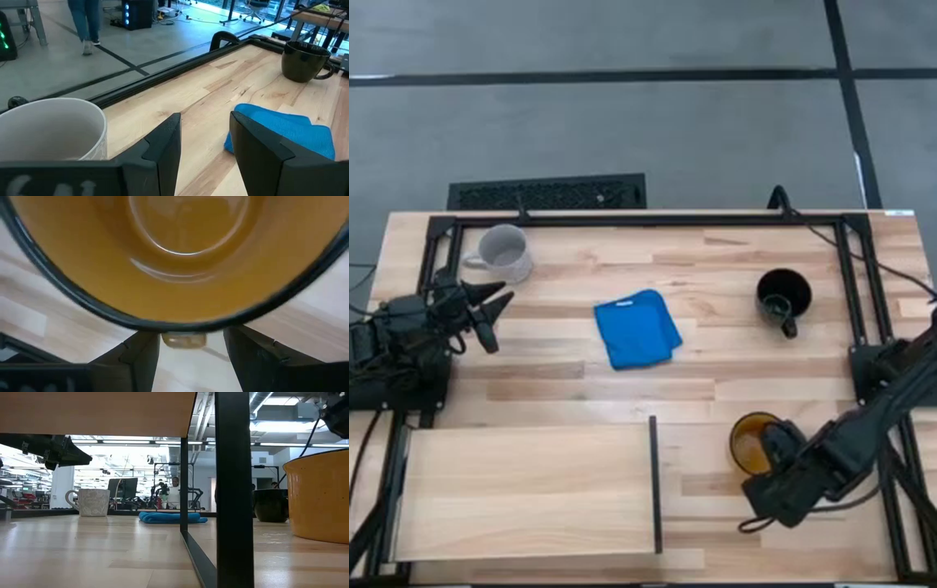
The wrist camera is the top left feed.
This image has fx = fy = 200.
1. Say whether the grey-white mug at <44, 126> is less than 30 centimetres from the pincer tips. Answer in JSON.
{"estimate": true}
